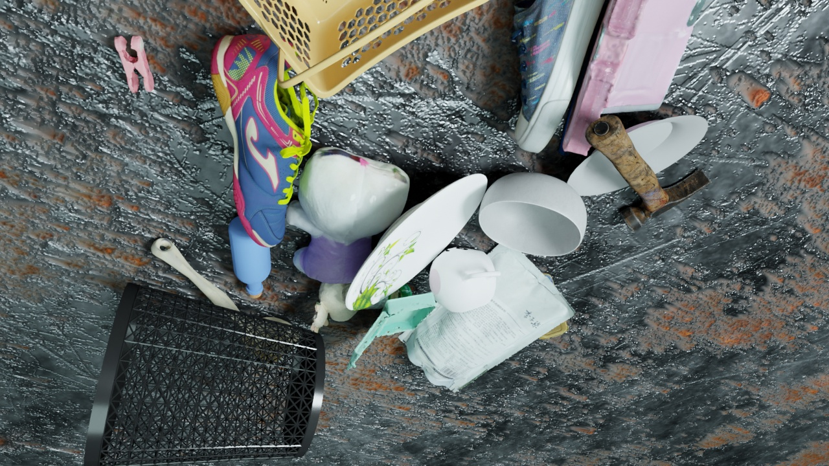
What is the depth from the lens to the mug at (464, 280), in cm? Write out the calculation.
Opposite edges: (429, 274), (500, 273)
Actual size across the view ~ 9.7 cm
Apparent size = sqrt((500 - 429)**2 + (274 - 273)**2) = 71 px
Focal length ~ 590 px
Depth = focal length * actual size / apparent size = 590 * 9.7 / 71 = 80.6 cm
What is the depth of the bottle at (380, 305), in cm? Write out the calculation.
Opposite edges: (344, 295), (413, 292)
Actual size across the view ~ 9.7 cm
Apparent size = sqrt((413 - 344)**2 + (295 - 292)**2) = 69 px
Depth = focal length * actual size / apparent size = 590 * 9.7 / 69 = 82.9 cm
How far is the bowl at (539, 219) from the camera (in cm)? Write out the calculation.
Opposite edges: (478, 214), (586, 214)
Actual size across the view ~ 13.6 cm
Apparent size = 586 - 478 = 108 px
Depth = focal length * actual size / apparent size = 590 * 13.6 / 108 = 74.3 cm
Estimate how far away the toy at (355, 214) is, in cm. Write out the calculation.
Opposite edges: (364, 157), (314, 279)
Actual size across the view ~ 16.3 cm
Apparent size = sqrt((364 - 314)**2 + (279 - 157)**2) = 132 px
Depth = focal length * actual size / apparent size = 590 * 16.3 / 132 = 72.9 cm
